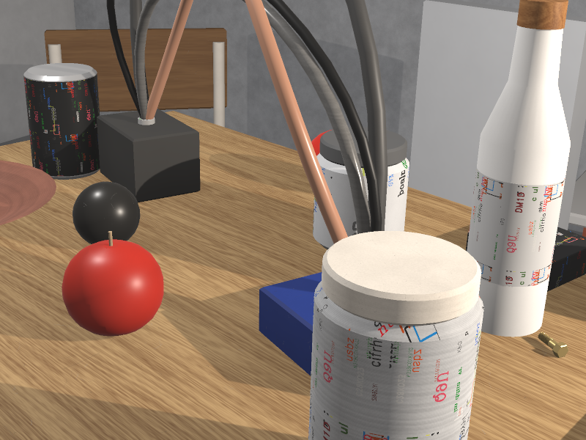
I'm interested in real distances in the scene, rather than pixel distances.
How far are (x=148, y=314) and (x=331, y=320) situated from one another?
0.750ft

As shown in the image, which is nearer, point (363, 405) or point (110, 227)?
point (363, 405)

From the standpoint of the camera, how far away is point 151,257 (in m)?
0.571

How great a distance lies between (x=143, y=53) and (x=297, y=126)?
12.84 inches

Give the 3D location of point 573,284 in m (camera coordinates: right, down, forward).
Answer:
(0.229, 0.052, 0.669)

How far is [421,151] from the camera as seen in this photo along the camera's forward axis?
2.048m

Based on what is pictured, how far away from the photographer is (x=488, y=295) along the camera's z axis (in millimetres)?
582

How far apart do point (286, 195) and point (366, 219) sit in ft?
1.020

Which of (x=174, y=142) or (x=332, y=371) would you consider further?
(x=174, y=142)

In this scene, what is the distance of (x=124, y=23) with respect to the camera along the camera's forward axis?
12.971 feet

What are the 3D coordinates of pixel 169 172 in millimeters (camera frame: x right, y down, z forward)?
(-123, -47, 818)

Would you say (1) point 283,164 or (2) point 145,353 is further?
(1) point 283,164

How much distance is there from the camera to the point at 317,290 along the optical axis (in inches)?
15.25

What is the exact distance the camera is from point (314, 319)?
0.383m

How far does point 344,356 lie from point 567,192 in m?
1.587

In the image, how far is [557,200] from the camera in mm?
558

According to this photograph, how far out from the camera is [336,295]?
362 mm

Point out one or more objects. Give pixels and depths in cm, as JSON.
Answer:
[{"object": "bottle", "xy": [521, 177], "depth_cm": 54.3}, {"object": "jar", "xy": [395, 339], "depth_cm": 34.9}]
